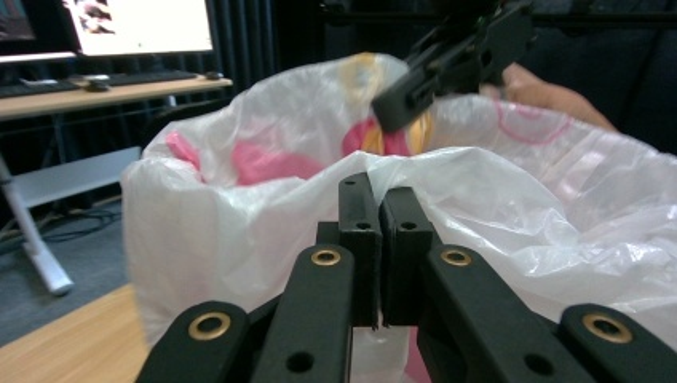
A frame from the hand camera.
Input: Can you tell me whether the spot at column 313, row 268 or the spot at column 617, row 109 is closer to the camera?
Output: spot at column 313, row 268
Input: Need depth of the spot at column 98, row 189 from the camera. I need it in meters. Digits only.
Output: 1.961
Input: Is it the spot at column 19, row 262 or the spot at column 304, row 296 that's farther from the camera?
Output: spot at column 19, row 262
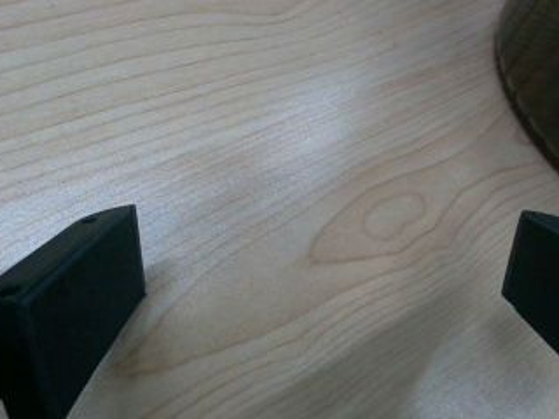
Input: Can you tell me whether the spot at column 149, row 147 or the spot at column 236, row 360 is closer to the camera?
Output: spot at column 236, row 360
Input: Need depth of the spot at column 198, row 164 from the camera. I need it in meters. Digits only.
Output: 0.118
Input: Is it the spot at column 540, row 124 or the spot at column 20, row 269 that's farther from the camera?
Output: spot at column 540, row 124
